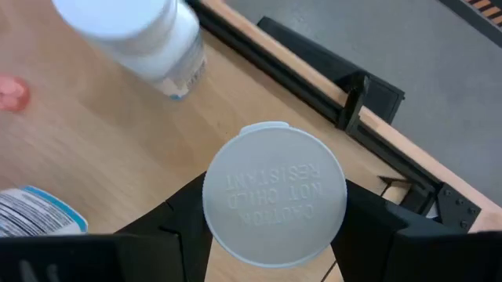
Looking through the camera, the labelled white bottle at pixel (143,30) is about 10 centimetres away.
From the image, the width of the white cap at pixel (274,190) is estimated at 5 centimetres.
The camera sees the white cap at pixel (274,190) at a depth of 8 centimetres.
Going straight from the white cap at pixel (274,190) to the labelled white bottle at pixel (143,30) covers 8 centimetres.
